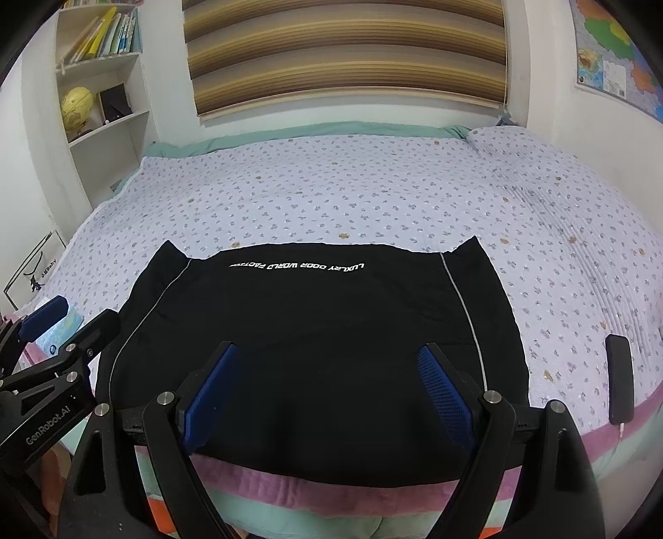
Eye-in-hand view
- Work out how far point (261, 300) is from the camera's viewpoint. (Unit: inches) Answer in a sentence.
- The range from the camera to point (261, 300) is 10.6 inches.
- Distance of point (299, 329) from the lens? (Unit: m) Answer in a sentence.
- Point (299, 329) sits 0.239 meters from the camera.
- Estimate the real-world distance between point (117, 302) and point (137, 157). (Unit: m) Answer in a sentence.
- The direct distance between point (117, 302) and point (137, 157) works out to 1.165 meters.
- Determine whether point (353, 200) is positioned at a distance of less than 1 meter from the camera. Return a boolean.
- True
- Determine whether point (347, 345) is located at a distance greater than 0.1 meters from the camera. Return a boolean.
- True
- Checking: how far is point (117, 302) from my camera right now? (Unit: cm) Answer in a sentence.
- Measured from the camera, point (117, 302) is 38.3 centimeters away.
